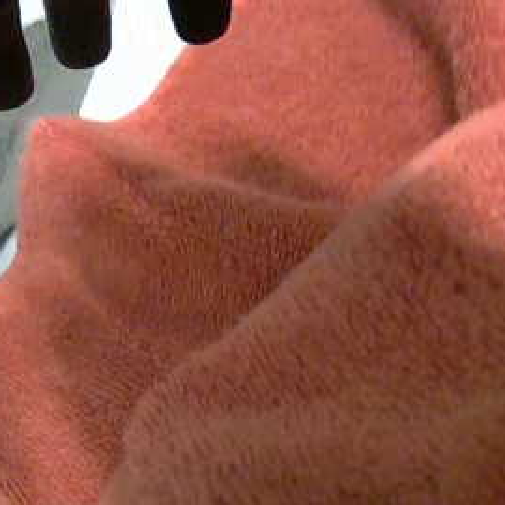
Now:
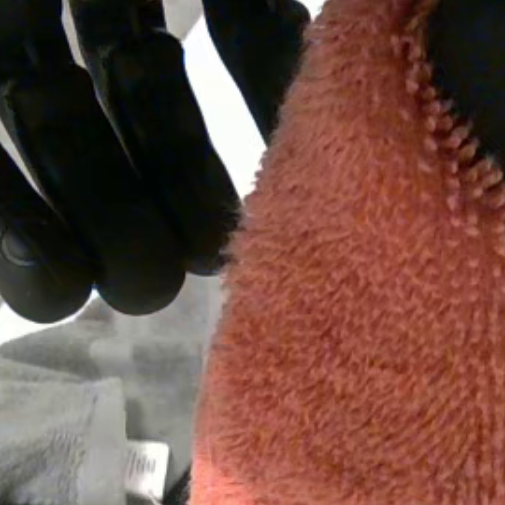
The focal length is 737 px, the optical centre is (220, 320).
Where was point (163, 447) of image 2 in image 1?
out of view
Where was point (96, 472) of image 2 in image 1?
out of view
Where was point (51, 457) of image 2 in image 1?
out of view
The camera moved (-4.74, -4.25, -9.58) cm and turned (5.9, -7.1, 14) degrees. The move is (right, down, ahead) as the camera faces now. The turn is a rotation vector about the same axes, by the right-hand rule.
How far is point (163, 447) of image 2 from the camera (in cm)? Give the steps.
Same point in image 1: out of view, so can't triangulate
Estimated depth ~ 35.2 cm
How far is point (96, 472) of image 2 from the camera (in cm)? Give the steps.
Same point in image 1: out of view, so can't triangulate
Estimated depth ~ 29.2 cm
